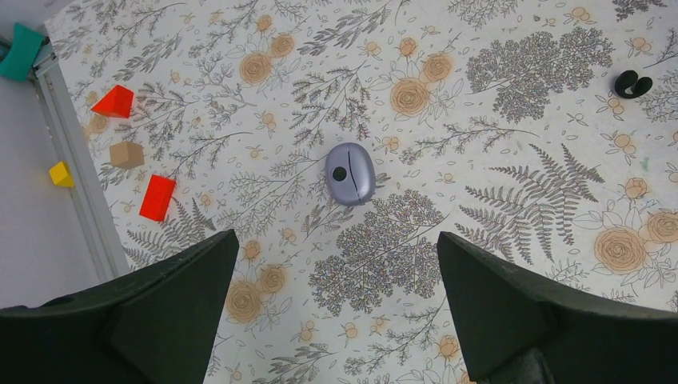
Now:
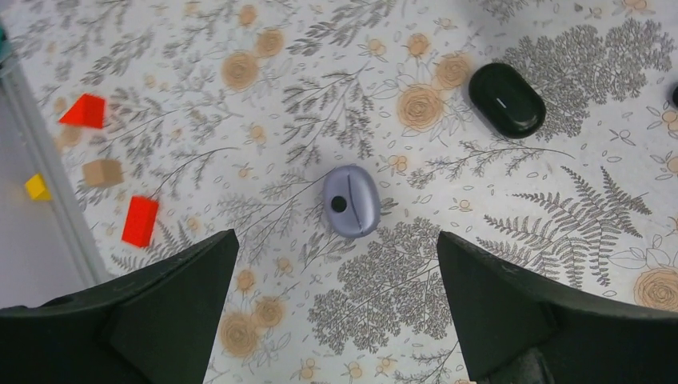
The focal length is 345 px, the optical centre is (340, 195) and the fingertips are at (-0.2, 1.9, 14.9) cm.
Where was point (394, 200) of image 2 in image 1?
[387, 175]
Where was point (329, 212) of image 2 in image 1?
[331, 182]
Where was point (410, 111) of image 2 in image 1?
[401, 100]
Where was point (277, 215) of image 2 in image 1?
[283, 190]
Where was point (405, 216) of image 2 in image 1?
[397, 188]
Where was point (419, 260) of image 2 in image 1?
[409, 226]
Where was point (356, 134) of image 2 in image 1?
[355, 119]
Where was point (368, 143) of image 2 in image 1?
[365, 127]
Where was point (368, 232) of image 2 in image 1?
[364, 200]
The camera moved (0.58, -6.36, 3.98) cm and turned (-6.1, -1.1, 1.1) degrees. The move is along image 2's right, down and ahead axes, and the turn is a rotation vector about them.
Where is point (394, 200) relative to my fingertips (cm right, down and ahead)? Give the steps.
In image 1: (387, 175)
Lens distortion: small
With the camera's turn undone = (387, 175) rotated by (6.1, 1.1, -1.1) degrees = (394, 137)
Disparity in y = 137 - 200 = -63 px
Pixels from centre = 137 - 195 = -58 px
Depth = (focal length * move down - pixels from centre * move ahead) / disparity = (345 * (-6.36) - (-58) * 3.98) / (-63) = (-2194.2 - (-230.84)) / (-63) = -1963.36 / (-63) = 31.2 cm
Right of the camera = (x - centre x) * depth / focal length = (394 - 340) * 31.2 / 345 = 4.9 cm
Down from the camera = (y - centre y) * depth / focal length = (200 - 195) * 31.2 / 345 = 0.5 cm
Offset = (right, down, depth) - fingertips = (4.9, 0.5, 31.2) - (-0.2, 1.9, 14.9) = (5.1, -1.4, 16.3) cm
Would the fingertips close on that exact spot? no
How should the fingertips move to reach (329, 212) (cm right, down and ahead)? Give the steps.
In image 1: (331, 182)
Lens distortion: small
With the camera's turn undone = (331, 182) rotated by (6.1, 1.1, -1.1) degrees = (337, 145)
Disparity in y = 145 - 212 = -67 px
Pixels from centre = 145 - 195 = -50 px
Depth = (focal length * move down - pixels from centre * move ahead) / disparity = (345 * (-6.36) - (-50) * 3.98) / (-67) = (-2194.2 - (-199)) / (-67) = -1995.2 / (-67) = 29.8 cm
Right of the camera = (x - centre x) * depth / focal length = (329 - 340) * 29.8 / 345 = -1.0 cm
Down from the camera = (y - centre y) * depth / focal length = (212 - 195) * 29.8 / 345 = 1.5 cm
Offset = (right, down, depth) - fingertips = (-1.0, 1.5, 29.8) - (-0.2, 1.9, 14.9) = (-0.8, -0.4, 14.9) cm
Would the fingertips close on that exact spot? no
